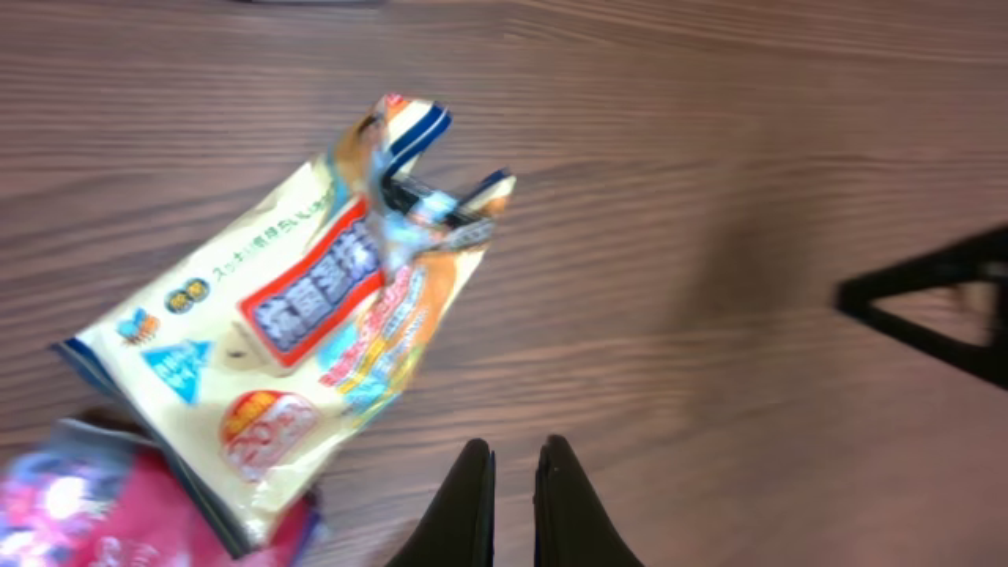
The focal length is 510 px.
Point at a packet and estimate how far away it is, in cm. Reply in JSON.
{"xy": [257, 353], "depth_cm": 22.2}
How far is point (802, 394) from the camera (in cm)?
40.1
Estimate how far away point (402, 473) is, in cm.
29.7
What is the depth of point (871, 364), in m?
0.43
